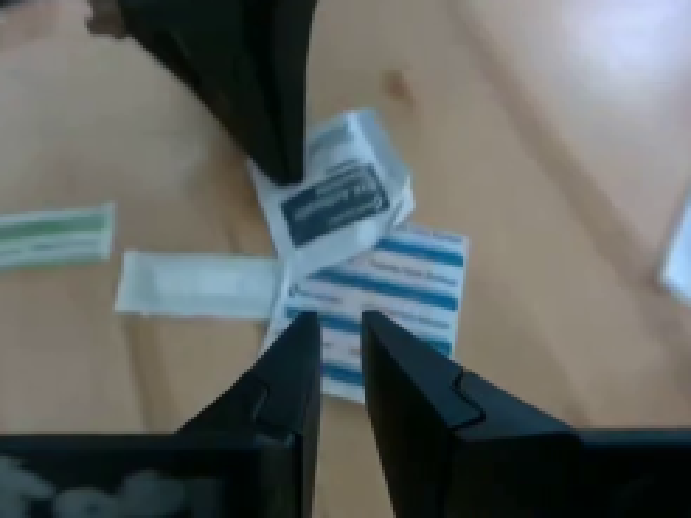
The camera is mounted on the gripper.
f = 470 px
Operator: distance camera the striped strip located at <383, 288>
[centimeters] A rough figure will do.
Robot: About 16 cm.
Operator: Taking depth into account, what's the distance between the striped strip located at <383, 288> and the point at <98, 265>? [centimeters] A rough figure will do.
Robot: About 10 cm.
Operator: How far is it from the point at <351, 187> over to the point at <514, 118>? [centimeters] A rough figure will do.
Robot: About 7 cm.
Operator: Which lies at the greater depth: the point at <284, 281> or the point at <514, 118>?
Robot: The point at <514, 118>.
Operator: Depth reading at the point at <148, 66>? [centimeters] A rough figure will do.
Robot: About 20 cm.
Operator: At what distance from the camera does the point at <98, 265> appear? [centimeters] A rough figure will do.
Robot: About 16 cm.
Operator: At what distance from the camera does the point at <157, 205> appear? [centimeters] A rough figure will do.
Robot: About 17 cm.
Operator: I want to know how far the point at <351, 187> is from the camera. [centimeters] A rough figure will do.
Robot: About 18 cm.
